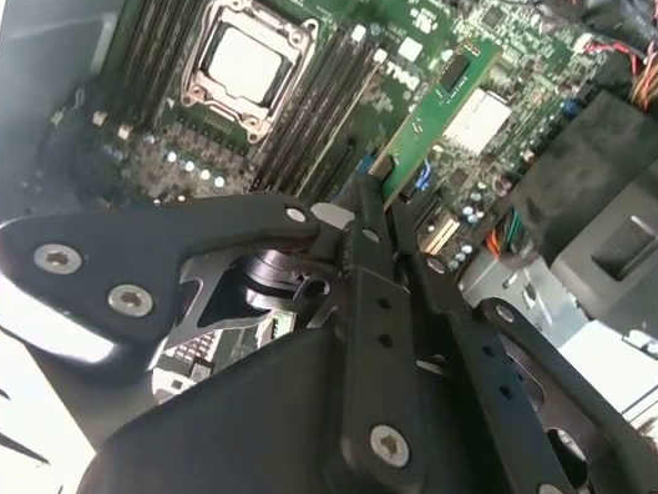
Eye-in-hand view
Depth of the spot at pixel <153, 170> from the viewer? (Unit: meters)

0.403 m.

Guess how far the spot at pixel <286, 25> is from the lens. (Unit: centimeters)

33.3 cm.

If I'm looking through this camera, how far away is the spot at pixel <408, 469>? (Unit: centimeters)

6.5 cm.

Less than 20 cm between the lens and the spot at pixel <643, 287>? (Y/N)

N.

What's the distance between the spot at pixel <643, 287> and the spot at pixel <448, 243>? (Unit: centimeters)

17.7 cm.

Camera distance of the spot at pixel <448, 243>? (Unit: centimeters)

41.6 cm.

